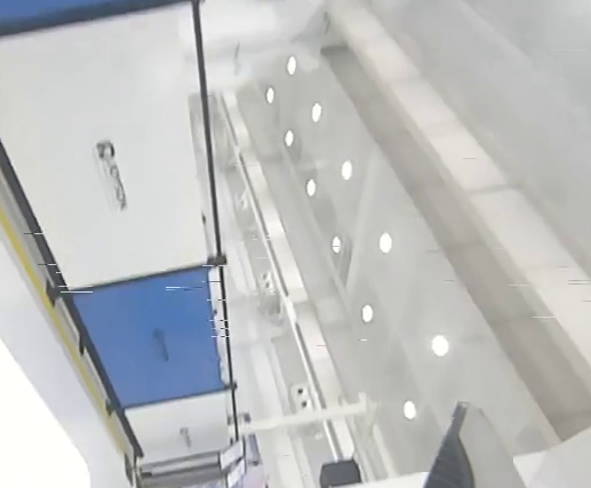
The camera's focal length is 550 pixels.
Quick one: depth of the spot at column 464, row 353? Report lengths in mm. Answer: around 4987 mm
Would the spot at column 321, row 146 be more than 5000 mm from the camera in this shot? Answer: yes
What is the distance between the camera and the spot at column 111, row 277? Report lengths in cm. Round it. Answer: around 258 cm
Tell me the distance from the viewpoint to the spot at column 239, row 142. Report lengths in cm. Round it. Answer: around 790 cm
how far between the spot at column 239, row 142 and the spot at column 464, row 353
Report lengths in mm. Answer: around 4452 mm
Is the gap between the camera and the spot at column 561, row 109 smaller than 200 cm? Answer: no
